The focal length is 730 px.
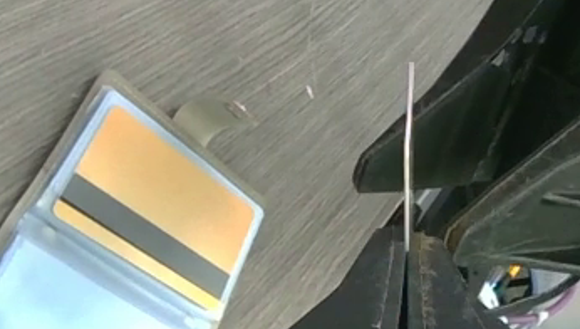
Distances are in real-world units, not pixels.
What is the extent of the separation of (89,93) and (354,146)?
0.597 feet

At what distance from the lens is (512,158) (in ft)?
0.896

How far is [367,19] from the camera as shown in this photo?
509mm

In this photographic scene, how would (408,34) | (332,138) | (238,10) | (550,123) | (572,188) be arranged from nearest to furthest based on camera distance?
(572,188) < (550,123) < (238,10) < (332,138) < (408,34)

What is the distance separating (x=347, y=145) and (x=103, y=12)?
0.170 meters

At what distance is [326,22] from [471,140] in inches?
9.22

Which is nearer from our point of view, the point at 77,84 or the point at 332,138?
the point at 77,84

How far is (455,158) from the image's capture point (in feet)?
0.843

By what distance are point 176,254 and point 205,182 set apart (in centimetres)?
3.7

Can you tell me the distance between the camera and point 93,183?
30.3cm

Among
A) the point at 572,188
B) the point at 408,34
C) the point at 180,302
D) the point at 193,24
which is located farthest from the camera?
the point at 408,34

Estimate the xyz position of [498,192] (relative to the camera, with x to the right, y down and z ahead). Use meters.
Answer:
(0.061, 0.008, 0.204)

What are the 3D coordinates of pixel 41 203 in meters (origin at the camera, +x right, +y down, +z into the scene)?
(-0.091, 0.015, 0.290)

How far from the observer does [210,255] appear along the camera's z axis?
33.5 cm

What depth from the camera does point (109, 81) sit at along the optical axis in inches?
13.28

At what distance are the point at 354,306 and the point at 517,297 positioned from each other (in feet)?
1.615

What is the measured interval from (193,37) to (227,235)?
0.107 metres

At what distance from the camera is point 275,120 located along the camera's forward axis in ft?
1.350

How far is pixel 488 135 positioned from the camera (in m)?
0.262

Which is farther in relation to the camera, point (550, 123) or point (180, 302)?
point (180, 302)

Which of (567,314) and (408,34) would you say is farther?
(567,314)

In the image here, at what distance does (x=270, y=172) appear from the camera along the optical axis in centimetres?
39.8

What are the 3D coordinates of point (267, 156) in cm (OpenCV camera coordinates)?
(-1.0, -0.4, 39.9)
